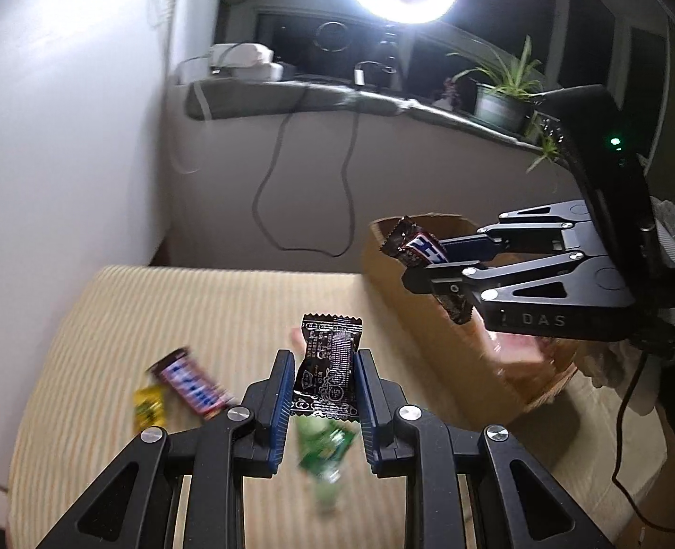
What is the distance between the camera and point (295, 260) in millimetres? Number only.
688
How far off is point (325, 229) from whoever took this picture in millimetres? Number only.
651
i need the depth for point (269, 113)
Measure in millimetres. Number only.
481
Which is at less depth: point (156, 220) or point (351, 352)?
point (351, 352)
